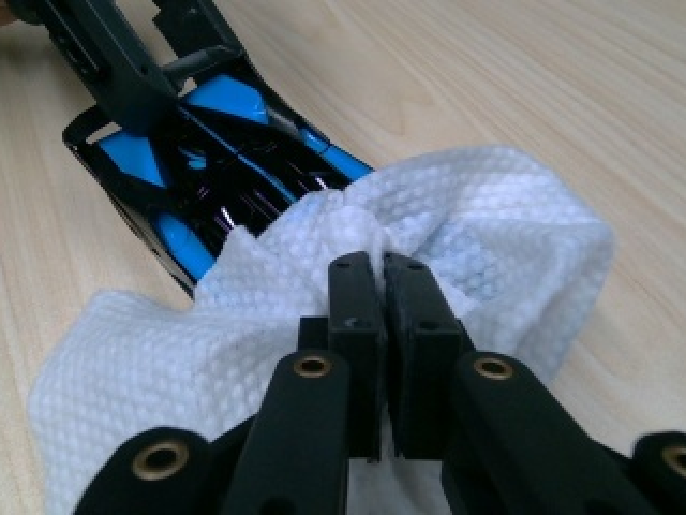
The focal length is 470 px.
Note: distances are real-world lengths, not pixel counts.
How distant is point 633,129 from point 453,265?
0.131 meters

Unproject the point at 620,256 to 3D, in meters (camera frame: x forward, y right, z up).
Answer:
(0.151, 0.089, 0.000)

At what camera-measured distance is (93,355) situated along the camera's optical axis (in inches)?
3.71

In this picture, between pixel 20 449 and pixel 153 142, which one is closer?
pixel 20 449

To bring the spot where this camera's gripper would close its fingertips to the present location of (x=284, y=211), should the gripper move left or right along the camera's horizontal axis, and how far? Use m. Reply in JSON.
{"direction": "left", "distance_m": 0.022}

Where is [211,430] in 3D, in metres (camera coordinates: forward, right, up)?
(0.084, -0.024, -0.032)

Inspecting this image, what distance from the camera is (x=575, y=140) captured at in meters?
0.183

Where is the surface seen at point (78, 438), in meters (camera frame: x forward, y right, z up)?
(0.088, -0.052, -0.035)

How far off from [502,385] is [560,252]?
0.153 feet

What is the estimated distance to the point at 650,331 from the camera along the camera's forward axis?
136 mm

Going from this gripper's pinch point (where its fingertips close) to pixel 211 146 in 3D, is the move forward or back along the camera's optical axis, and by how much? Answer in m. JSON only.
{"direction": "forward", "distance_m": 0.033}

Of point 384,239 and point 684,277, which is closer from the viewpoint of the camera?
point 384,239

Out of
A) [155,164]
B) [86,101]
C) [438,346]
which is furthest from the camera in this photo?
[86,101]

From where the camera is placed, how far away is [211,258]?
0.129m

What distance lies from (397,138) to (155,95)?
92 mm

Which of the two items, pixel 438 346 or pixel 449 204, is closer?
pixel 438 346

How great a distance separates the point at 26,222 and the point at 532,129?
194 mm

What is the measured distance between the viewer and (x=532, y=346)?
0.334 ft

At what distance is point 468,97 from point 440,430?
16.3 centimetres

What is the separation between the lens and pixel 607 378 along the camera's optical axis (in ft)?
0.421

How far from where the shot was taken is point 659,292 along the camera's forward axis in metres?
0.143

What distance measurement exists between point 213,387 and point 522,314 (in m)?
0.062

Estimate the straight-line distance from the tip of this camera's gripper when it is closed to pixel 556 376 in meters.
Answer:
0.059

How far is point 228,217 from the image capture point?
13.6 cm

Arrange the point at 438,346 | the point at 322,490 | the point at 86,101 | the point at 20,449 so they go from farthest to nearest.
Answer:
the point at 86,101 → the point at 20,449 → the point at 438,346 → the point at 322,490

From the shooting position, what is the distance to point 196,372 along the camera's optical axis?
8.5 centimetres

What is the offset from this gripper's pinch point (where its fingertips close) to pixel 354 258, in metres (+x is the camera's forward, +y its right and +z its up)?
(-0.019, -0.003, 0.006)
